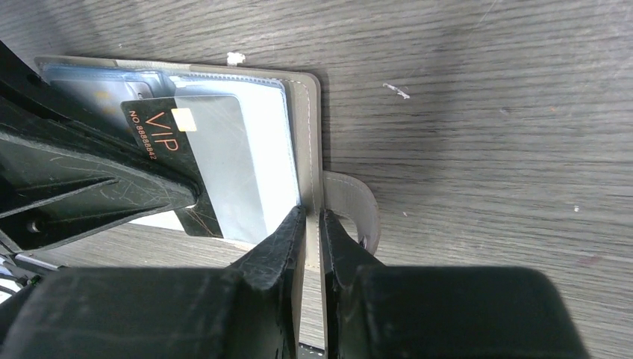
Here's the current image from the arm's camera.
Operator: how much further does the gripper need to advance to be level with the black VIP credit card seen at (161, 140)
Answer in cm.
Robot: 2.7 cm more.
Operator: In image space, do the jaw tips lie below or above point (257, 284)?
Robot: The jaw tips appear above point (257, 284) in the image.
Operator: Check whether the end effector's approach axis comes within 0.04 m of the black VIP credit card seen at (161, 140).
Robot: No.
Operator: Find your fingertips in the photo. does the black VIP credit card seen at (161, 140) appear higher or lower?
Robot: In the photo, the black VIP credit card seen at (161, 140) appears higher than the fingertips.
